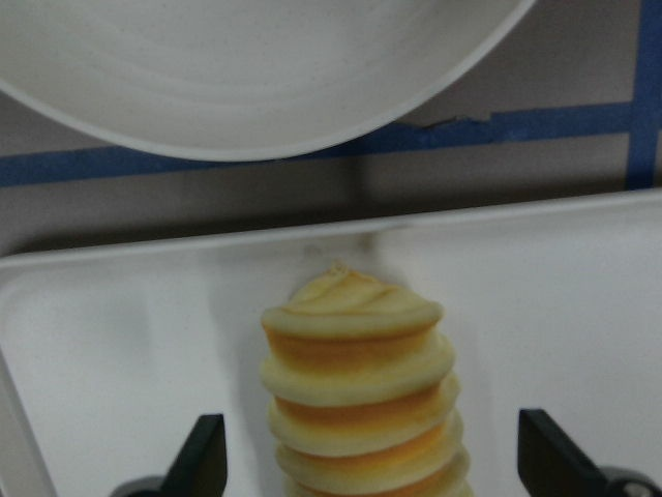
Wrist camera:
So how far away from us is the spot at pixel <125, 29> in this picture? (in mm) 141 millimeters
the depth at the spot at pixel <561, 74>? (in mm) 153 millimeters
How far does the spot at pixel <362, 461> lie from the point of view of this shot? (in mm) 142 millimeters
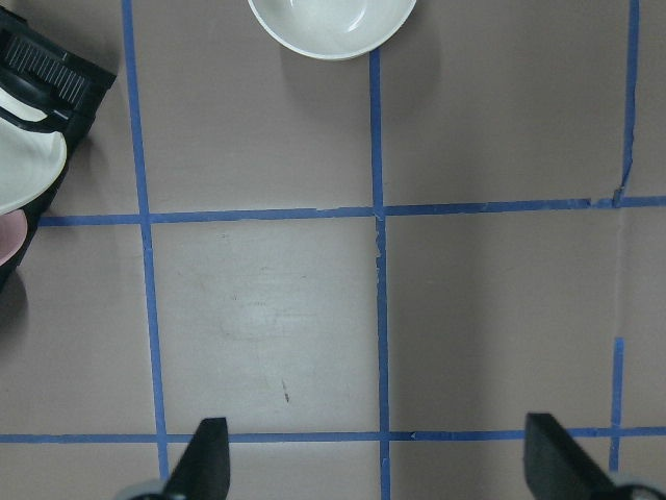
So how far away from us is the spot at pixel <54, 45> in this picture? (in mm) 419 millimeters
the depth at the spot at pixel <97, 161>? (in mm) 489 millimeters
How far does the spot at pixel <532, 238> lie from the point of view of this shot? (in mm) 480 millimeters
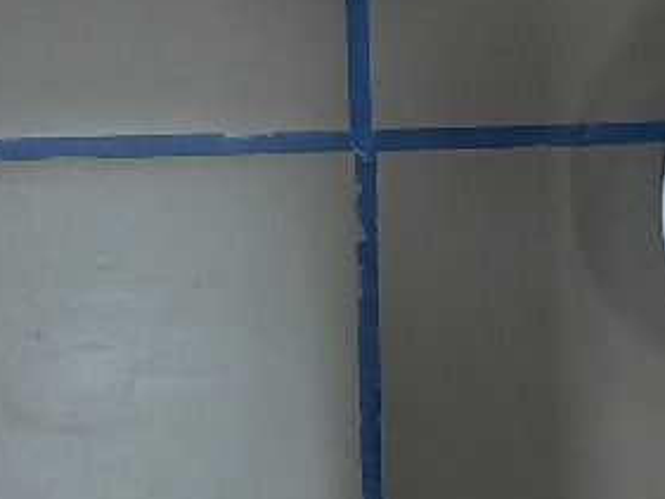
So how far away from us is the spot at pixel <607, 98> in this picture? (in mm) 502 millimeters
the depth at the spot at pixel <254, 393>? (in mm) 514 millimeters
How far does the spot at pixel <88, 228> lie from the point of view of this shot? (in mm) 501 millimeters
